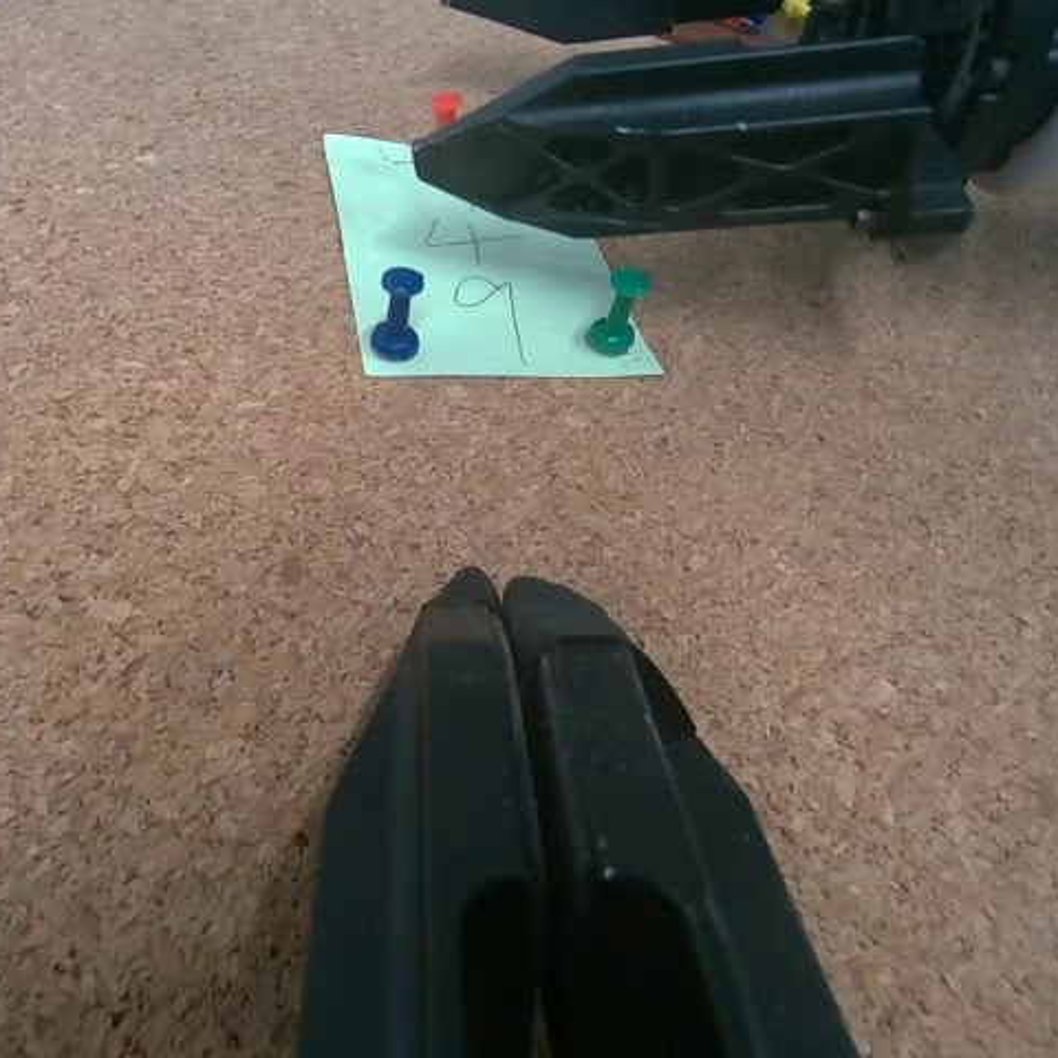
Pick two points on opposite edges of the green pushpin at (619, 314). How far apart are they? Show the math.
Physical size ≈ 1.4 cm
Edges: (604, 351), (638, 270)
Apparent size = √((638 - 604)² + (351 - 270)²) = 88 px
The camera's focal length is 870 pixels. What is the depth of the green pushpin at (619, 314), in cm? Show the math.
Depth = focal length × physical size / apparent size = 870 × 1.4 / 88 = 13.8 cm
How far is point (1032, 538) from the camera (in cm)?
13.4
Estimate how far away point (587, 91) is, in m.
0.13
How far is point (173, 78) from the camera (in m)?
0.19
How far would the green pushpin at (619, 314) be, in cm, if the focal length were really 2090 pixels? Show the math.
Depth = focal length × physical size / apparent size = 2090 × 1.4 / 88 = 33.2 cm
